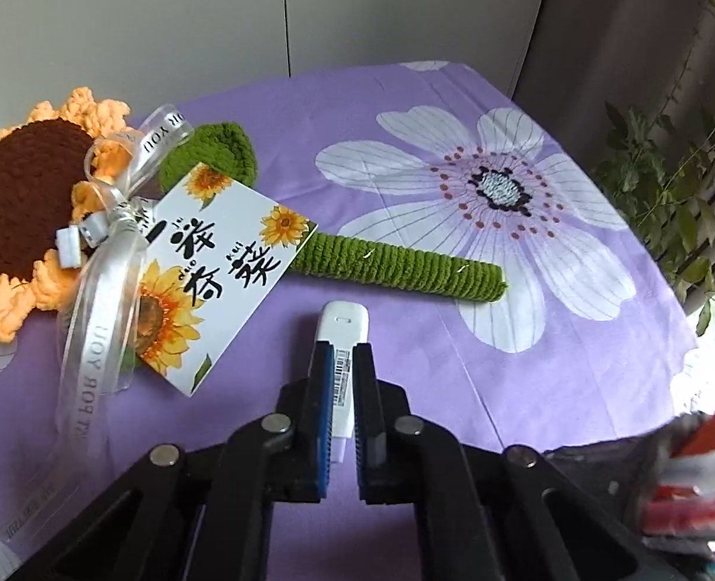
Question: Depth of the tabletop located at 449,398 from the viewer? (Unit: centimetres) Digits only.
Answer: 17.5

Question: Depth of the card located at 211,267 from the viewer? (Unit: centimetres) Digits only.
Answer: 17.1

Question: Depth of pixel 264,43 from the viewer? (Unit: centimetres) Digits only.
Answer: 44.1

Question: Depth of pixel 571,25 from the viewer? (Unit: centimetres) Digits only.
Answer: 50.9

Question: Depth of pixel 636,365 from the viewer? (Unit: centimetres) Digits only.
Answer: 18.5

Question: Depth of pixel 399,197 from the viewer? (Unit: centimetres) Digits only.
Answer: 24.0

